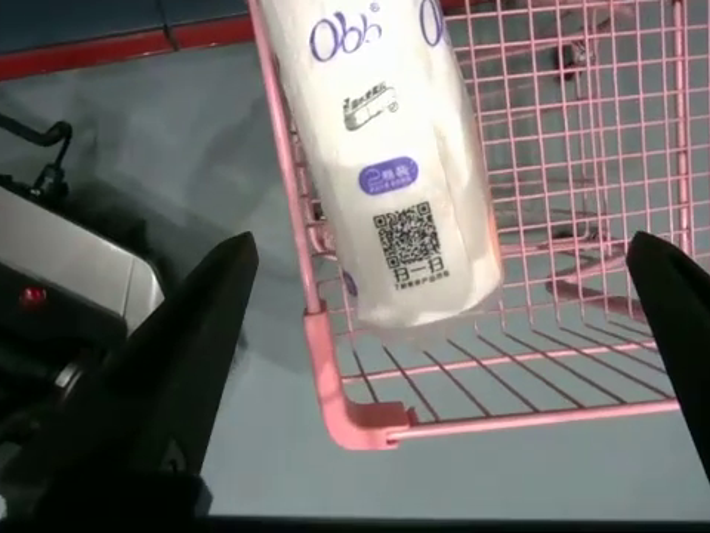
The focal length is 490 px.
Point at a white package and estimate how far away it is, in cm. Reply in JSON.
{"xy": [369, 68], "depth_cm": 19.9}
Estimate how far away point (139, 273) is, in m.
0.73
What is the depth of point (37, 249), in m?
0.71
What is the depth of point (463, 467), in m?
1.11
